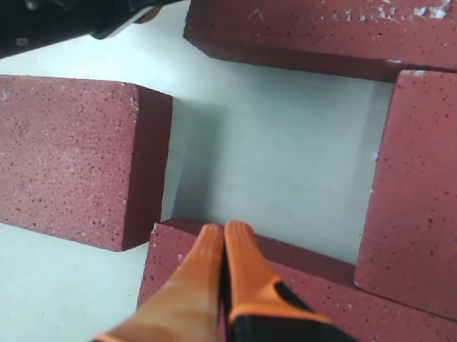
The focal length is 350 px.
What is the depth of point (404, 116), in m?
0.182
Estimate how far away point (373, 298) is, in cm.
18.2
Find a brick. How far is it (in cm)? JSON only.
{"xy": [84, 142], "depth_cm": 25.5}
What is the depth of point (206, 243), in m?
0.098
